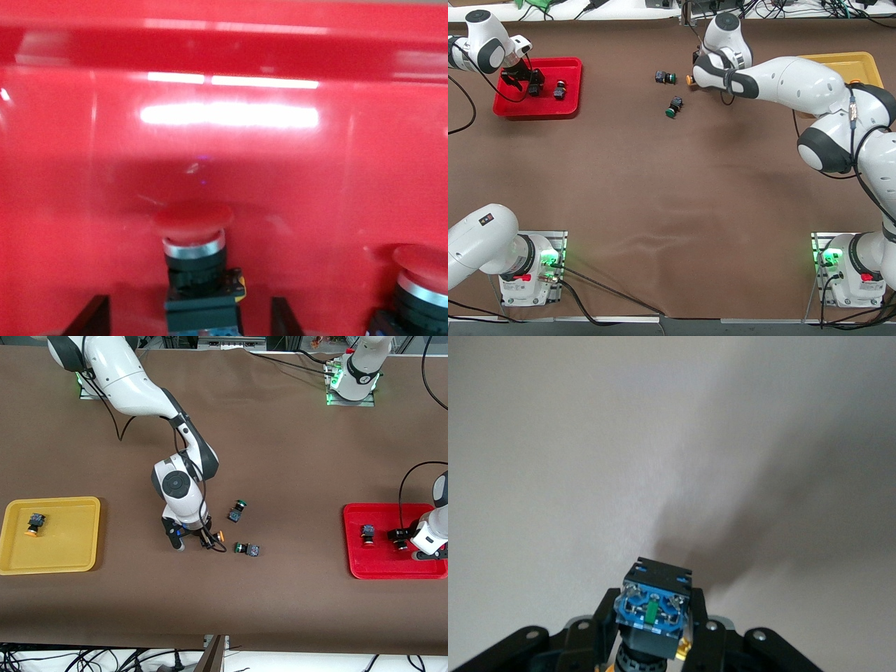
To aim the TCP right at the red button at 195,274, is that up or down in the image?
up
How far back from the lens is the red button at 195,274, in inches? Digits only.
5.2
